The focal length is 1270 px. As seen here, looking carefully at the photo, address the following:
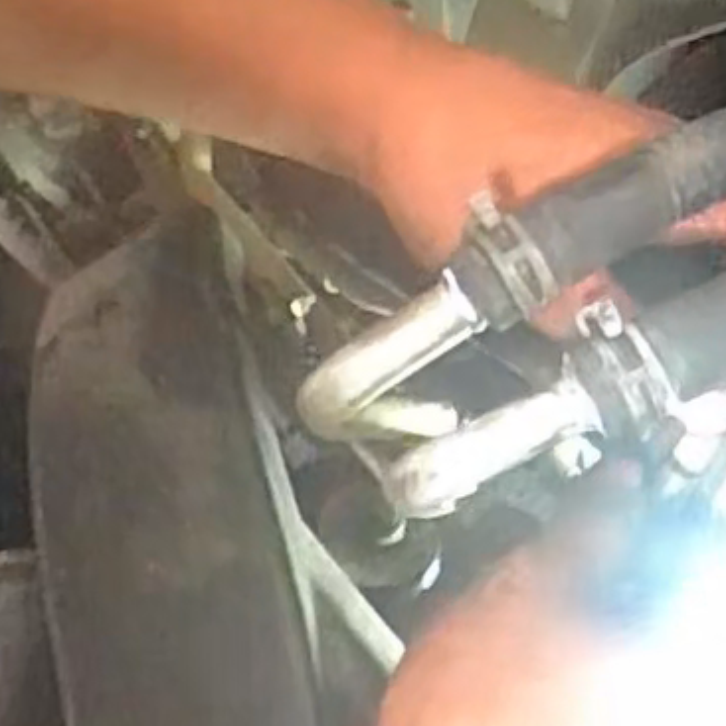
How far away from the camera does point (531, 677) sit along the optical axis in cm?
29.3

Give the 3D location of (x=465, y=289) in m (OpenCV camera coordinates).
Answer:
(0.027, -0.019, 0.334)

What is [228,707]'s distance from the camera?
14.01 inches

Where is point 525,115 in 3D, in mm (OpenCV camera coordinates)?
(48, -73, 366)

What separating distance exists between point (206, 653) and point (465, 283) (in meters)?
0.123

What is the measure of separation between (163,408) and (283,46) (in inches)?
4.53

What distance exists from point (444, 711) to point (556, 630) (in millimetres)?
32

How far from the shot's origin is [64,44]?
0.356m

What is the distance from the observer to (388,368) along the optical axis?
34.3 centimetres

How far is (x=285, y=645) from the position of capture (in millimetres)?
357

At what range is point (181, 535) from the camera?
38.0cm

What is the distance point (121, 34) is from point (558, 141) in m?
0.126

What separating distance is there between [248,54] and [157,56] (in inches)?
0.97

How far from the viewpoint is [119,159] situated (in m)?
0.819

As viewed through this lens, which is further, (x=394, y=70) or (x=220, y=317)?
(x=220, y=317)

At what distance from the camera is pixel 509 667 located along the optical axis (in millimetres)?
295

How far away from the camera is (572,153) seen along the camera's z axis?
14.38 inches

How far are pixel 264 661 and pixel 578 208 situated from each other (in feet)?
0.484

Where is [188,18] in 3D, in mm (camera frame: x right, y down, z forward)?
(-48, -96, 355)
